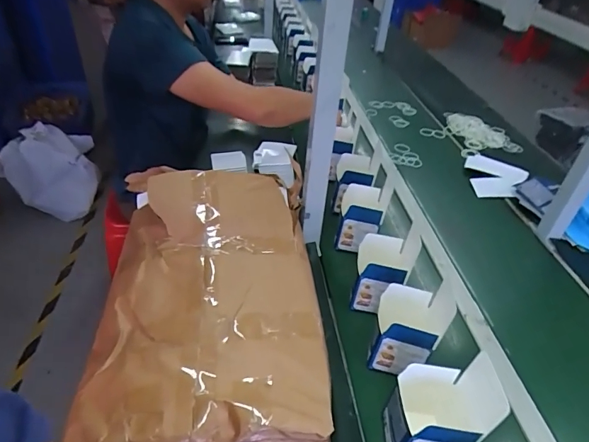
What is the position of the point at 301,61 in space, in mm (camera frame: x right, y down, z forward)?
(24, -576, 1459)

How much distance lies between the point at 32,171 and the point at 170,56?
4.175 feet

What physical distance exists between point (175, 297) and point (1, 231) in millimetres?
1443

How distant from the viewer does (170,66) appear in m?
0.954

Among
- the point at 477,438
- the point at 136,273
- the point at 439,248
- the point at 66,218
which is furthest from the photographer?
the point at 66,218

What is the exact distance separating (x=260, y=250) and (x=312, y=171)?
204 mm

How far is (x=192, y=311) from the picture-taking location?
0.609m

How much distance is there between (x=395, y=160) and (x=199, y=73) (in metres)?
0.611

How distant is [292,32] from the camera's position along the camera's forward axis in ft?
5.527

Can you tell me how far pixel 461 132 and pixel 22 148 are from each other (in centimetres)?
181.7

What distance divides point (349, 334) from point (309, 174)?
0.321 meters

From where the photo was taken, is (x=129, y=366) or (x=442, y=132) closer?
(x=129, y=366)

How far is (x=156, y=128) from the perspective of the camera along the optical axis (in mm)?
1099

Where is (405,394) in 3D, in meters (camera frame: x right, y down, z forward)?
(0.171, 0.268, 0.625)

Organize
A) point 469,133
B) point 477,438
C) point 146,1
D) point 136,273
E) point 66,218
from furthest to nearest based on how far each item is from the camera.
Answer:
point 66,218, point 469,133, point 146,1, point 136,273, point 477,438

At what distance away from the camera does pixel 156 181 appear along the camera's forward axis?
0.758 m

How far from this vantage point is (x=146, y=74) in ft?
3.134

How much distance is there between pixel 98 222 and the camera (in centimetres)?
180.0

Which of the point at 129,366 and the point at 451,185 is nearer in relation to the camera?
the point at 129,366

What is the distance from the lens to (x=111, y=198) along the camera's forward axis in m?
1.257

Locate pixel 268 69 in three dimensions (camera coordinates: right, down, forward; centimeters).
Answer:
(-9.1, -53.6, 142.6)

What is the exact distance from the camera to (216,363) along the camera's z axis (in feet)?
1.802

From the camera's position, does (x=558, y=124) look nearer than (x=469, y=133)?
No
